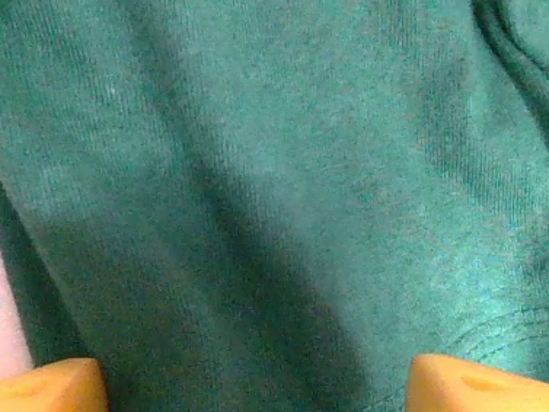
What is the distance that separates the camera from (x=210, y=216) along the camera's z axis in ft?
0.318

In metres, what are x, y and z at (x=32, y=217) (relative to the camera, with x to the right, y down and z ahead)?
(-0.037, 0.002, 0.084)

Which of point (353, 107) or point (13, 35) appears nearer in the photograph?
point (13, 35)

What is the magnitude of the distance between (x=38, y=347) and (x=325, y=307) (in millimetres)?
49

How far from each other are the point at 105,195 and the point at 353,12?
0.186 ft

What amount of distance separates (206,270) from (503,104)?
72 mm

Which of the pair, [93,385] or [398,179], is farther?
[398,179]

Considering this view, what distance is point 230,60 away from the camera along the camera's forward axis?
0.095 meters

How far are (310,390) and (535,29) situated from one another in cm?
8.8

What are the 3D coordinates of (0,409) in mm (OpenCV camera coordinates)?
(-36, 27, 73)

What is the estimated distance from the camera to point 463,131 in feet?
0.382

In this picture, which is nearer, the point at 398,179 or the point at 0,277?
the point at 0,277

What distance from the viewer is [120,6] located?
86mm

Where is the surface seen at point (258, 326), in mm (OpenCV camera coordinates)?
(-3, 21, 102)

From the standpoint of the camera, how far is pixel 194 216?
9.6 cm

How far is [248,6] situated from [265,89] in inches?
0.58

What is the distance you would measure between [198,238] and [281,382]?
0.031m

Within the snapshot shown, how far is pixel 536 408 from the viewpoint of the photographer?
0.243 feet

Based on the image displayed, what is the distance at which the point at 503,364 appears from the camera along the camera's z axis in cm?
12.3

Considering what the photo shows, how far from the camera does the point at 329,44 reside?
104mm

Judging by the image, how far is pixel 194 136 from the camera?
0.305 ft
